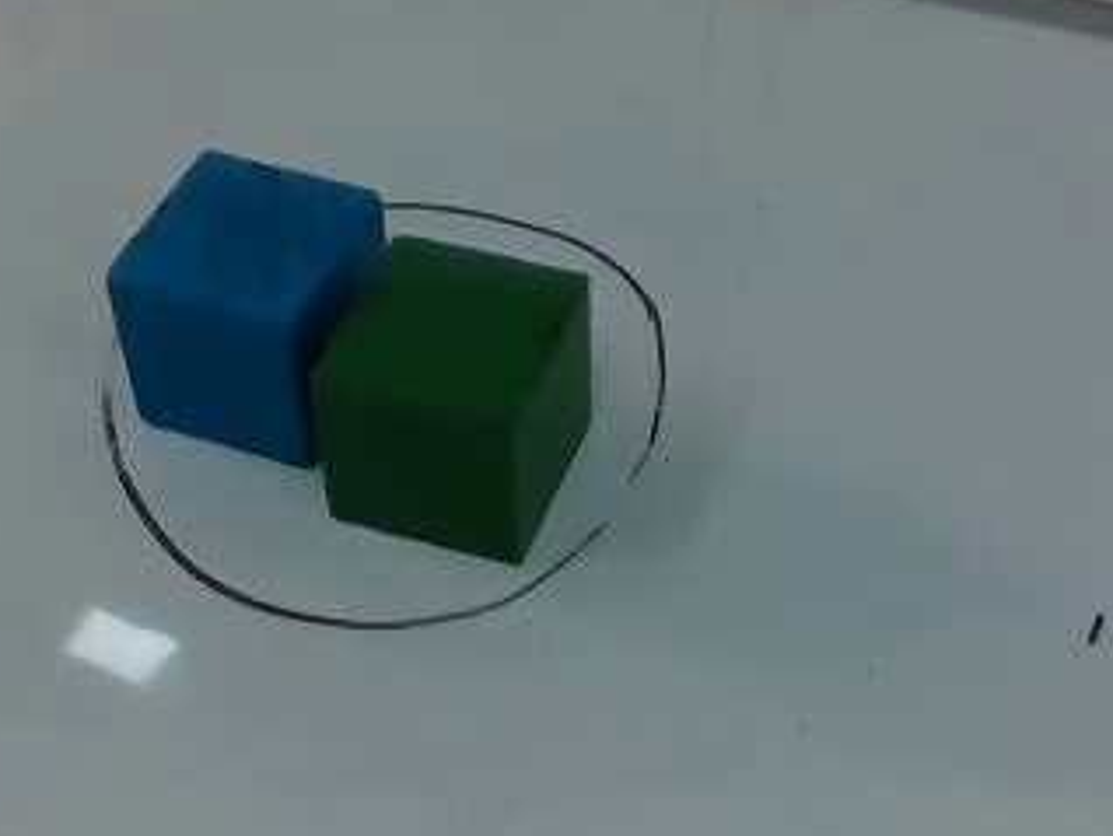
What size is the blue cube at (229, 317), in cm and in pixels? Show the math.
Physical span ≈ 6.7 cm
Edges: (197, 434), (272, 168)
Span in the image = sqrt((272 - 197)^2 + (434 - 168)^2) = 276 px
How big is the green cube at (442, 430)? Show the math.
Physical span ≈ 6.7 cm
Edges: (416, 536), (487, 254)
Span in the image = sqrt((487 - 416)^2 + (536 - 254)^2) = 291 px
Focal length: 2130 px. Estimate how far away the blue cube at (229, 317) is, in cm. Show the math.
Depth = focal length * physical span / span in the image = 2130 * 6.7 / 276 = 51.7 cm
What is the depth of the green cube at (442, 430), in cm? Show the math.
Depth = focal length * physical span / span in the image = 2130 * 6.7 / 291 = 49.0 cm
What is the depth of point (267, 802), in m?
0.460
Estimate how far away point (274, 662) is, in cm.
48.6
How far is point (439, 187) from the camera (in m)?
0.593
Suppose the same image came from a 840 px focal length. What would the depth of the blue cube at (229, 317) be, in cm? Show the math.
Depth = focal length * physical span / span in the image = 840 * 6.7 / 276 = 20.4 cm
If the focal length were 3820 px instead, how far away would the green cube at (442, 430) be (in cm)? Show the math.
Depth = focal length * physical span / span in the image = 3820 * 6.7 / 291 = 88.0 cm
